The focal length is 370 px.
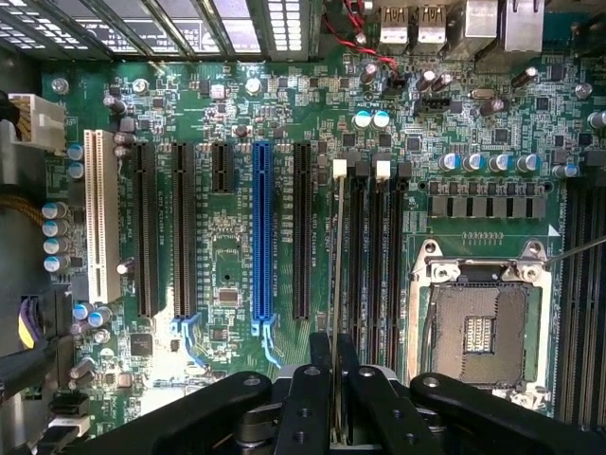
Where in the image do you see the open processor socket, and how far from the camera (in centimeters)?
(477, 326), 19.9 centimeters

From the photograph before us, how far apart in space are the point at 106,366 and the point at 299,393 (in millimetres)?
156

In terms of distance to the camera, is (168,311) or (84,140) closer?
(84,140)

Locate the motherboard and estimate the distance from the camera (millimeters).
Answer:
(237,275), 199 millimeters

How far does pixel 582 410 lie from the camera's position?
199 mm

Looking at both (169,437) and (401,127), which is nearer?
(169,437)

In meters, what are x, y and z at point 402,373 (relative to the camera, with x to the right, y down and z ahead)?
(0.054, 0.077, 0.200)

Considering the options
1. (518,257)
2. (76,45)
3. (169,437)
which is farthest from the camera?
(518,257)

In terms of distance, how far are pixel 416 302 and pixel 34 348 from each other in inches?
6.94

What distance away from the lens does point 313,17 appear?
148mm

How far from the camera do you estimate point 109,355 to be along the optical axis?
202 mm

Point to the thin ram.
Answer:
[336, 284]

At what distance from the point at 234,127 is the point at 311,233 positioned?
6.8cm

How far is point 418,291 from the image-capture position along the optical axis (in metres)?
0.20

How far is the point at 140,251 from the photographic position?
0.19m

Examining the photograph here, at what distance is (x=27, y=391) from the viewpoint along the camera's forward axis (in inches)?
6.74

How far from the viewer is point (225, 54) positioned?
0.19m

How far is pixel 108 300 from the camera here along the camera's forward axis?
0.18 meters

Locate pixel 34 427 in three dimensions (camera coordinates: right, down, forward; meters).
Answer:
(-0.143, 0.104, 0.198)

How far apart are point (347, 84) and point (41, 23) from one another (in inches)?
5.38
